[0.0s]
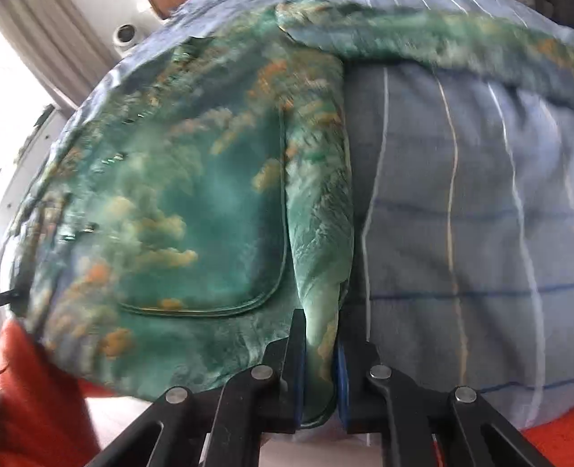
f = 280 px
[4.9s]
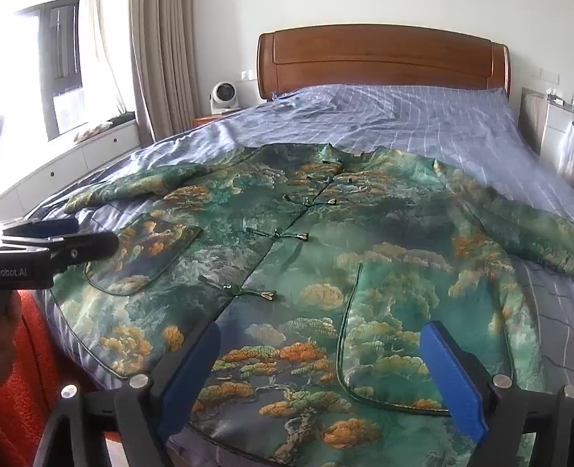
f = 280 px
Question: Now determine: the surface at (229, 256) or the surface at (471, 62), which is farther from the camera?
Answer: the surface at (471, 62)

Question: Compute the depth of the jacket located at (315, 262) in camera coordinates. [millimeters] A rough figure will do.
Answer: approximately 265 millimeters

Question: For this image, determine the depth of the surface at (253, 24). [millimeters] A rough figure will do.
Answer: approximately 1764 millimeters

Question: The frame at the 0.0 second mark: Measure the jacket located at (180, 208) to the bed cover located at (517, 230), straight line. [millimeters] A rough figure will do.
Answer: approximately 210 millimeters

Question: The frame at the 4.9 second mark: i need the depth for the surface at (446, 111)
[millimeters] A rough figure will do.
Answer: approximately 1270 millimeters

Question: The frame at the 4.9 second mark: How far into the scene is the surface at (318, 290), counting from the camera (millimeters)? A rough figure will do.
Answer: approximately 233 millimeters

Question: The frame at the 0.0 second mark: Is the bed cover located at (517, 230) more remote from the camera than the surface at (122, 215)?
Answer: no

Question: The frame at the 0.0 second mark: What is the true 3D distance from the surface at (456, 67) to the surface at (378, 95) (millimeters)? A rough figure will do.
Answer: approximately 94 millimeters

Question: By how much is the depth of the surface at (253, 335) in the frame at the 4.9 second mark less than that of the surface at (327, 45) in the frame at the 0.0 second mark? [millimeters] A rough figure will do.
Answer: 32 millimeters

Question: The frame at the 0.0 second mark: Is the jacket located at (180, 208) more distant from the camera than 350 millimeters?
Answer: no

